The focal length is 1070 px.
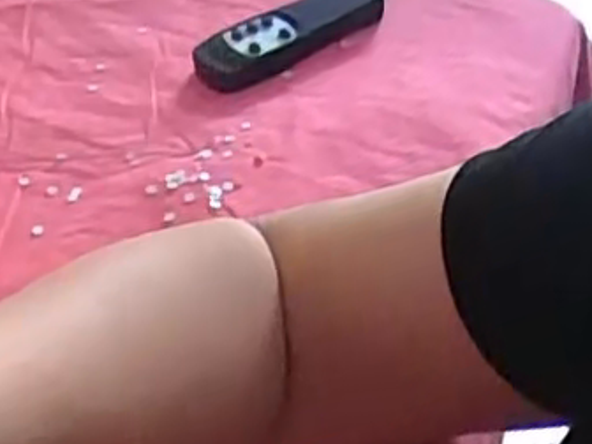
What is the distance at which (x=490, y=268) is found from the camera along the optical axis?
13.09 inches

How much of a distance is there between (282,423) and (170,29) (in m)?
0.328

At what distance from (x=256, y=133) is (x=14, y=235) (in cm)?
12.8

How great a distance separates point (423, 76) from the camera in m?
0.570

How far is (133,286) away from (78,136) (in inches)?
9.69

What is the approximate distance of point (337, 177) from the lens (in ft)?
1.667

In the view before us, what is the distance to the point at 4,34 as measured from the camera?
0.617 metres

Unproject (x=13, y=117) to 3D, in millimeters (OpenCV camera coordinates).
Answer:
(-150, -56, 561)

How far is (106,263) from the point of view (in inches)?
12.80

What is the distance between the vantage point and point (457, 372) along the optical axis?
359 mm

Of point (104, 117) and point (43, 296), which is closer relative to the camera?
point (43, 296)

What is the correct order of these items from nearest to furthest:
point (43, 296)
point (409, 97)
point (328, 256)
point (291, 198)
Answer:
point (43, 296) → point (328, 256) → point (291, 198) → point (409, 97)

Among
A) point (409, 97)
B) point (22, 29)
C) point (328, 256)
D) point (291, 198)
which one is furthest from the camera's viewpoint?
point (22, 29)

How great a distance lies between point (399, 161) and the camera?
51.6 cm

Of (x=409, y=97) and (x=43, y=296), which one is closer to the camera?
(x=43, y=296)

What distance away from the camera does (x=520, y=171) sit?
13.09 inches

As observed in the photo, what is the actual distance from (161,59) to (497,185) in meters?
0.314

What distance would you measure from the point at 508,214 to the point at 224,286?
0.303ft

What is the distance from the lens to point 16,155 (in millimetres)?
539

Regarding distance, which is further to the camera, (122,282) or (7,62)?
(7,62)

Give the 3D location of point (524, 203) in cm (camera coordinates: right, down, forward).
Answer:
(7.0, -0.6, 33.2)

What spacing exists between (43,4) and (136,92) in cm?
11.1

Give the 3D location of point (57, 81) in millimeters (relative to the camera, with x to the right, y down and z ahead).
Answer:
(-132, -77, 585)
